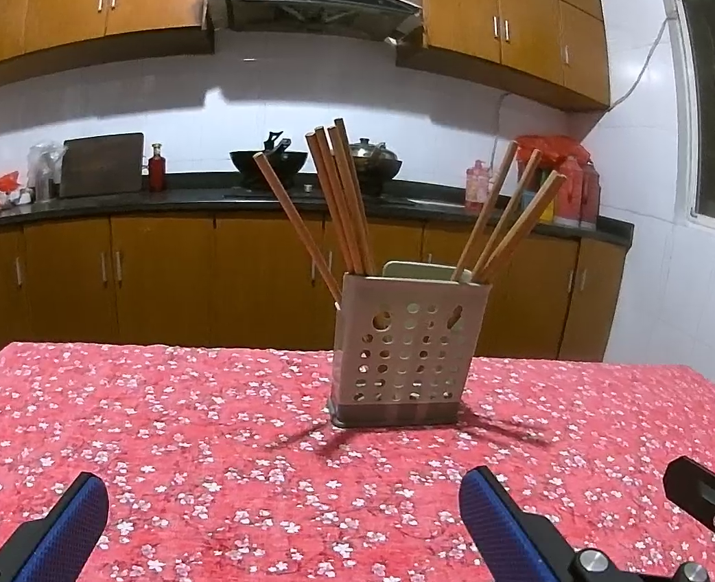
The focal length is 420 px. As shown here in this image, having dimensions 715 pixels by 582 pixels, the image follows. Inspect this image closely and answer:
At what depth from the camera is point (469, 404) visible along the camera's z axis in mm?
444

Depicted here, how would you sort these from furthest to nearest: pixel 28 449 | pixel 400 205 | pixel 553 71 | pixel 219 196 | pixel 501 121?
pixel 501 121, pixel 553 71, pixel 400 205, pixel 219 196, pixel 28 449

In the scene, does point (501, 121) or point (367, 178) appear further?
point (501, 121)

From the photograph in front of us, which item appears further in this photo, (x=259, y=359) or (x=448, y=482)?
(x=259, y=359)

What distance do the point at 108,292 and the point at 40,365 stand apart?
42.13 inches

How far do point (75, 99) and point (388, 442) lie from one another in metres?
2.125

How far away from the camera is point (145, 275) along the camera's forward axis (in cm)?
135.4

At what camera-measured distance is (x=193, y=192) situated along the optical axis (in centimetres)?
163.9

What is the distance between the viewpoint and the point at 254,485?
0.920 ft

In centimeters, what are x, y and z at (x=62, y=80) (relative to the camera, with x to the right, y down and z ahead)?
(-136.6, -112.0, 152.7)

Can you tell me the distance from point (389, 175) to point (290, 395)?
1.464 meters

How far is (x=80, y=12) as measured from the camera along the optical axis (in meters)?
1.187

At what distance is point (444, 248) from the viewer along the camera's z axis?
159.9cm

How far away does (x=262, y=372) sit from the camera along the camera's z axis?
459 mm

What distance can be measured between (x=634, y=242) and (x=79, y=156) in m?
2.693

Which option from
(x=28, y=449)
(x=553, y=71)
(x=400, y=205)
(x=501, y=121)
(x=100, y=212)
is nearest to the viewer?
(x=28, y=449)

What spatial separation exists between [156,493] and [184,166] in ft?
6.027

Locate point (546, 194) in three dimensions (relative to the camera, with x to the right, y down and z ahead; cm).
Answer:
(15.8, -8.3, 32.1)

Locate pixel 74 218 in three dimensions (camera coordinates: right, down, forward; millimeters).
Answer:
(-969, -289, 1233)

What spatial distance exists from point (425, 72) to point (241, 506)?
7.151 feet

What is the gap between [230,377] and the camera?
0.438m

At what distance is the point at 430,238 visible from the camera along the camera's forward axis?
1577mm
